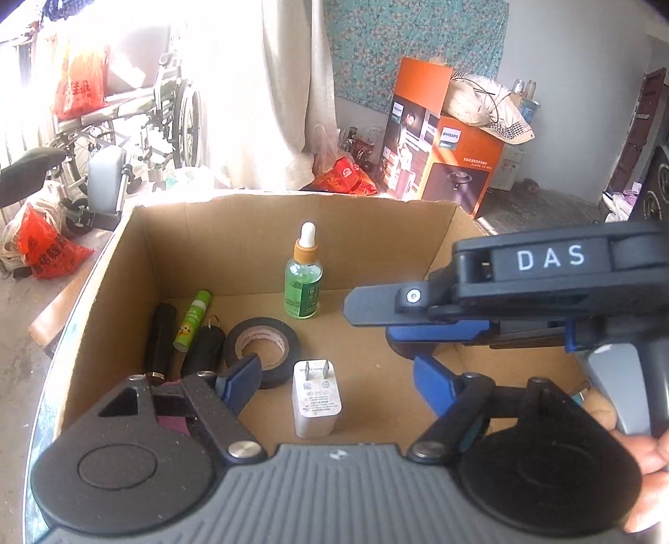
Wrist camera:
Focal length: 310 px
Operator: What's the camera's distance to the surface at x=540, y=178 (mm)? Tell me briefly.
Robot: Close to 2361 millimetres.
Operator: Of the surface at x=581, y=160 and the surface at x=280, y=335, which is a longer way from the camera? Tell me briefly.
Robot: The surface at x=581, y=160 is further away.
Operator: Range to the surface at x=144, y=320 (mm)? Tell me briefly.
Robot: 246 millimetres.
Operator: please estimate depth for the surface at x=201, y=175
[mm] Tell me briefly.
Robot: It's about 1168 millimetres away.
